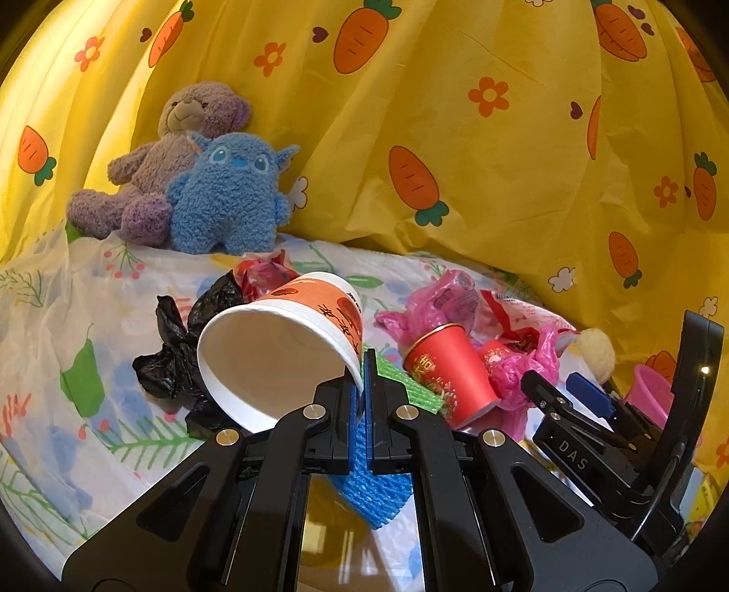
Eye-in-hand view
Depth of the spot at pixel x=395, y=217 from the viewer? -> The depth is 485 millimetres.
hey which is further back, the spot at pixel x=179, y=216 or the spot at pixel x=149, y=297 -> The spot at pixel x=179, y=216, I'd say.
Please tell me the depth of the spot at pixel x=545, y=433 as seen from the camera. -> The depth is 110 millimetres.
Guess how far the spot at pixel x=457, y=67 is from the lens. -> Maybe 353 millimetres.
